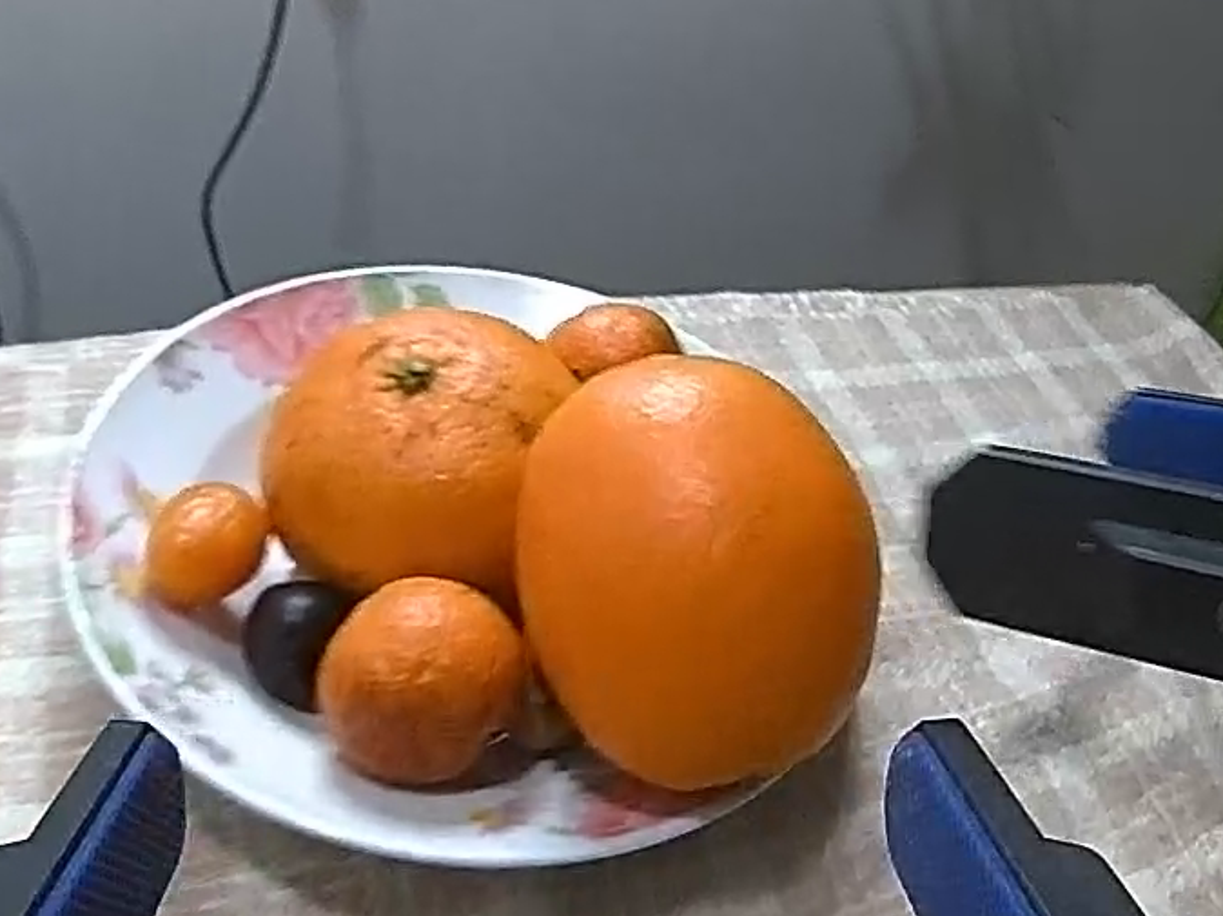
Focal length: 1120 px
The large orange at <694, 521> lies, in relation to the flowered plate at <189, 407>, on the right side of it in the image.
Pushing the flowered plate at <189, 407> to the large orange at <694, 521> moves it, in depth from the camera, closer
